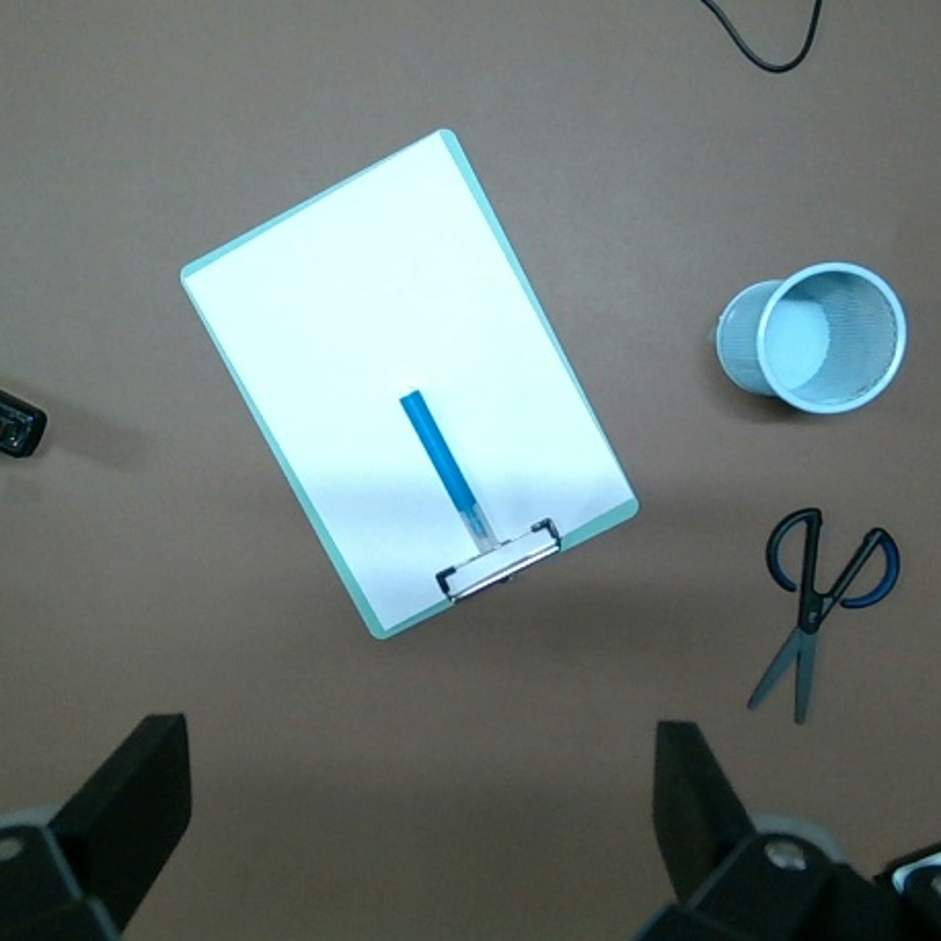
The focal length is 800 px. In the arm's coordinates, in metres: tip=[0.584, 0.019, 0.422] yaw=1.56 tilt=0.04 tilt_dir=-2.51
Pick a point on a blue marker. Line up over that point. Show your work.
Blue marker: pixel (461, 494)
Where the gripper would land: (476, 486)
Error right in the picture ≈ -0.011 m
Error up in the picture ≈ -0.003 m
Picture right, in the arm's axes = (cos(yaw), sin(yaw)) = (cos(1.56), sin(1.56)) = (0.011, 1.000)
Picture up, in the arm's axes = (-sin(yaw), cos(yaw)) = (-1.000, 0.011)
Move = error right × picture right + error up × picture up = -0.011 × (0.011, 1.000) + (-0.003) × (-1.000, 0.011) = (0.003, -0.011) m
Target = tip + move = (0.584, 0.019) + (0.003, -0.011) = (0.587, 0.008) m
Length of the move = √(0.003² + (-0.011)²) = 0.011 m
Lined up before the move (within 0.02 m)? 0.011 < 0.02, so yes
